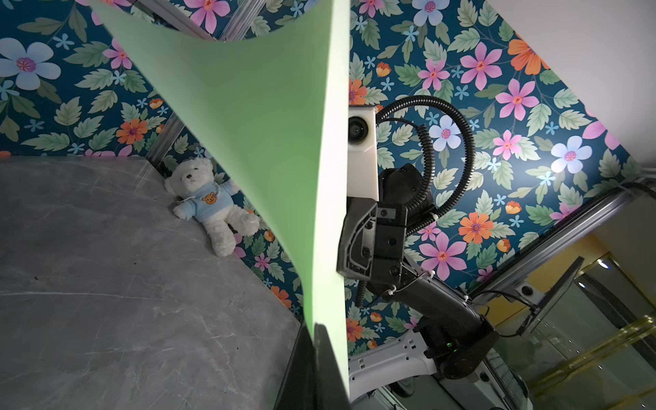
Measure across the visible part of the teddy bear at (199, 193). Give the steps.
Physical span ≈ 28.7 cm
Opposite edges: (175, 170), (244, 236)
Apparent span = √((244 − 175)² + (236 − 170)²) = 95 px
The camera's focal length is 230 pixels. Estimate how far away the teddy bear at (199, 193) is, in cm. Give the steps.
Distance = focal length × physical span ÷ apparent span = 230 × 28.7 ÷ 95 = 69.5 cm
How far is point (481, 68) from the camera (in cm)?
58.5
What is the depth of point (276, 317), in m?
0.700
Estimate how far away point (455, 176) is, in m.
0.640
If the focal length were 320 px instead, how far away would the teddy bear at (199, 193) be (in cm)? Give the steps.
Distance = focal length × physical span ÷ apparent span = 320 × 28.7 ÷ 95 = 96.7 cm
